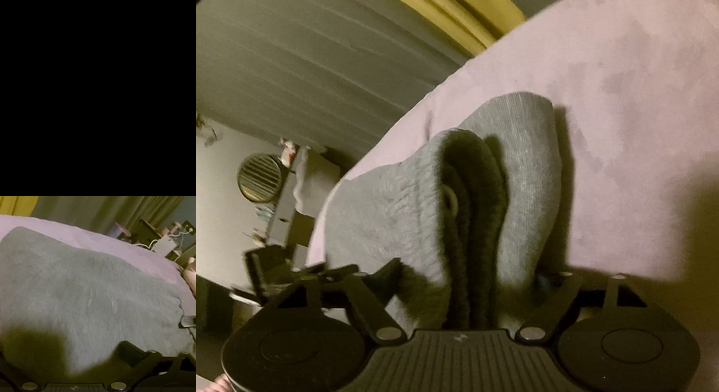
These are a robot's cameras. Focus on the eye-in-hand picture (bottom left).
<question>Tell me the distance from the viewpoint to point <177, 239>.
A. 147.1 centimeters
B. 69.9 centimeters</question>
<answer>A</answer>
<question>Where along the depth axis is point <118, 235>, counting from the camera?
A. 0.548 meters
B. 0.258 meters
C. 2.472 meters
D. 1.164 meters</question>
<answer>D</answer>
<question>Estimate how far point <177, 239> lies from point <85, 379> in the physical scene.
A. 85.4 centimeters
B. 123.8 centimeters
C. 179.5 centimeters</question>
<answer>C</answer>
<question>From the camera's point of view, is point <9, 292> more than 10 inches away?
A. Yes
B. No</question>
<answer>B</answer>
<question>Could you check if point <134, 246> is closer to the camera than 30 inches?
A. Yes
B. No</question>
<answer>A</answer>
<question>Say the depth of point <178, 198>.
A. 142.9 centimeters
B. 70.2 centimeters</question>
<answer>A</answer>
